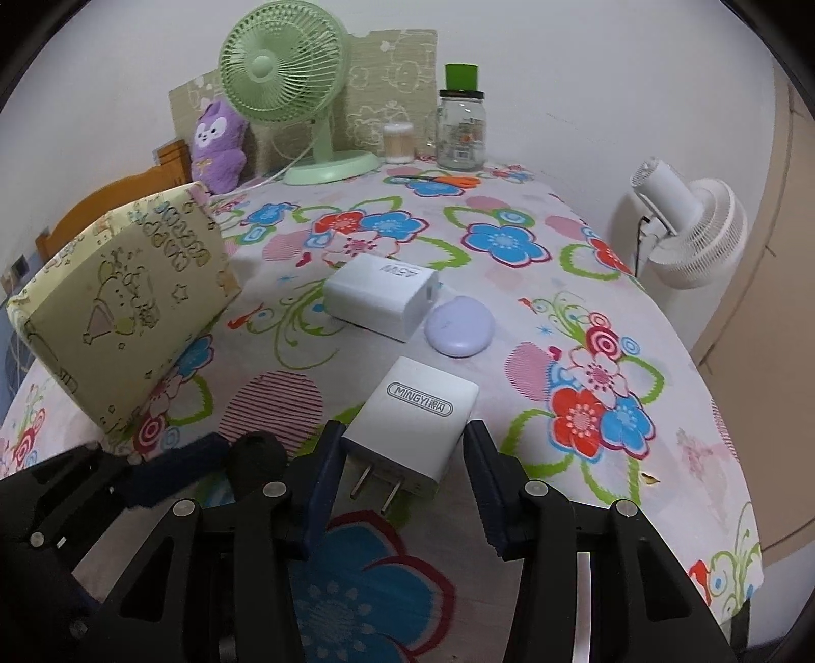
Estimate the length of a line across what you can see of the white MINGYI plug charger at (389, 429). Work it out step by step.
Physical span: about 3.8 cm
Edges: (356, 414), (450, 457)
Span in pixels = sqrt((450 - 356)^2 + (457 - 414)^2) = 103 px
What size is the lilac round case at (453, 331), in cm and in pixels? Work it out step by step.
Physical span: about 4.1 cm
Edges: (428, 344), (491, 313)
Span in pixels = sqrt((491 - 428)^2 + (344 - 313)^2) = 70 px
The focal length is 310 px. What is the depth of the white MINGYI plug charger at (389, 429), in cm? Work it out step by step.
Distance from the camera = focal length * physical span / span in pixels = 310 * 3.8 / 103 = 11.4 cm
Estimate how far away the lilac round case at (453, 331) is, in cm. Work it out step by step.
Distance from the camera = focal length * physical span / span in pixels = 310 * 4.1 / 70 = 18.2 cm
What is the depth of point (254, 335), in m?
0.19
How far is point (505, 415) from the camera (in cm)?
14.2
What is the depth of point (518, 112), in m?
0.46
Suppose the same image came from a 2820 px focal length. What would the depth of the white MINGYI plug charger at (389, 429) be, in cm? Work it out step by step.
Distance from the camera = focal length * physical span / span in pixels = 2820 * 3.8 / 103 = 104.0 cm
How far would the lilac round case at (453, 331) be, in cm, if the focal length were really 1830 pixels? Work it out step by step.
Distance from the camera = focal length * physical span / span in pixels = 1830 * 4.1 / 70 = 107.2 cm
